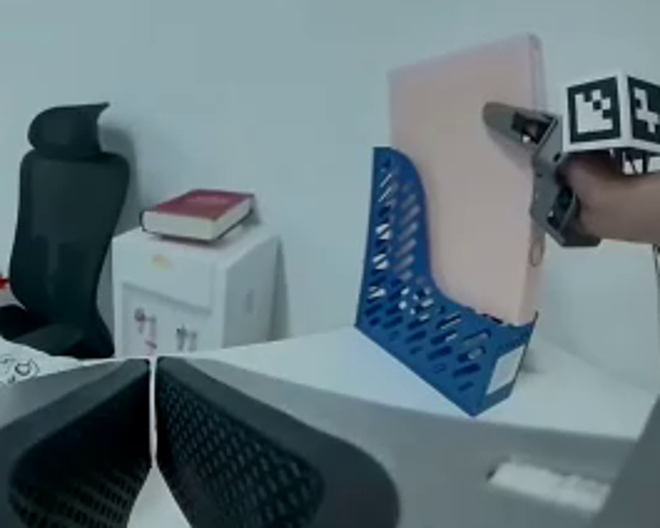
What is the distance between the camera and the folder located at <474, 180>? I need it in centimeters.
50.4

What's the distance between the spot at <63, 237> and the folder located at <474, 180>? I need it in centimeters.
103.9

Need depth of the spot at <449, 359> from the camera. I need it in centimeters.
57.1

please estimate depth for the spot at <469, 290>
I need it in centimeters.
54.2

